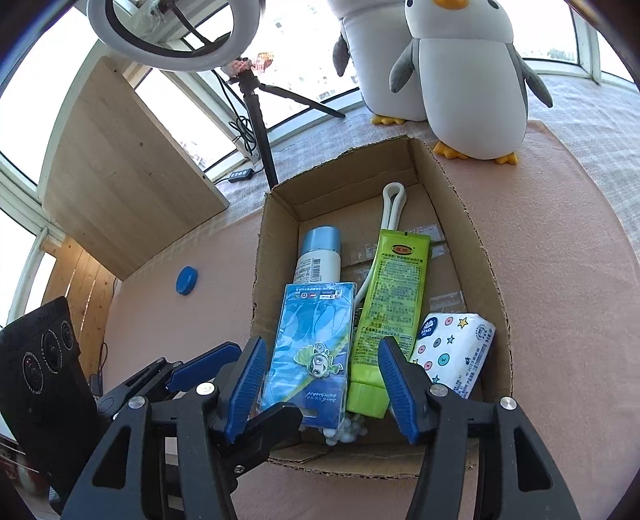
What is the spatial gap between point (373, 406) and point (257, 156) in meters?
0.47

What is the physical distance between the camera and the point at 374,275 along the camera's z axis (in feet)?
0.62

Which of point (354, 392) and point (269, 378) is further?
point (269, 378)

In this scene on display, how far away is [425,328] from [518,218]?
14.9 cm

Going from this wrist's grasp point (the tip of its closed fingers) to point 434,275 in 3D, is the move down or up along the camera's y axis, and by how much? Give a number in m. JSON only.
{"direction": "up", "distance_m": 0.039}

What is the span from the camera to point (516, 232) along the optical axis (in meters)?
0.17

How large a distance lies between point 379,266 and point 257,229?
0.686 feet

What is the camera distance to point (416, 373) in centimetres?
8.5

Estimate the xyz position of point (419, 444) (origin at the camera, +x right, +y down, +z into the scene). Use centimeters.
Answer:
(3.1, 5.2, 6.0)

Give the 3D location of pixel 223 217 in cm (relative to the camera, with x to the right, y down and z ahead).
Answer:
(-17.7, -10.9, 41.2)

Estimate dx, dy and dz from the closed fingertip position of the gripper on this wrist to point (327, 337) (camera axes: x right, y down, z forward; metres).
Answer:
(0.003, 0.005, 0.040)

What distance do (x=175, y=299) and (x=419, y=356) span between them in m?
0.40

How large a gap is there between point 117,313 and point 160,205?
16.25 inches

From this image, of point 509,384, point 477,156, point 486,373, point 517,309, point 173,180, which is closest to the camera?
point 509,384

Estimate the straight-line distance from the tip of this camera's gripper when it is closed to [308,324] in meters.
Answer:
0.05

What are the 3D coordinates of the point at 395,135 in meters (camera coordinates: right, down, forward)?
(0.105, -0.203, 0.299)

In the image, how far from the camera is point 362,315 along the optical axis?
175 millimetres

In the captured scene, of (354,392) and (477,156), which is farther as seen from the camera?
(477,156)

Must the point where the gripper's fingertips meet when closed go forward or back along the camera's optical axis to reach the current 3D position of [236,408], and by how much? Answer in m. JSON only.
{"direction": "back", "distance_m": 0.058}

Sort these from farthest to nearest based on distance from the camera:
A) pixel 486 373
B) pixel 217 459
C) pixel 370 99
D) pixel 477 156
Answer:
pixel 370 99
pixel 477 156
pixel 486 373
pixel 217 459

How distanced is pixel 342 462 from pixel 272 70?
53.9 centimetres

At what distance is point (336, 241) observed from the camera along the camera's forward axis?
223 mm

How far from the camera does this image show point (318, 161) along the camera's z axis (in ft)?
1.14

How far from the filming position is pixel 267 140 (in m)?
0.32

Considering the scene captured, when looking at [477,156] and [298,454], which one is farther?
[477,156]

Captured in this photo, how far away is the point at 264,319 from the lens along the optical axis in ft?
0.65

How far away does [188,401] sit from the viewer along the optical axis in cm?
6.6
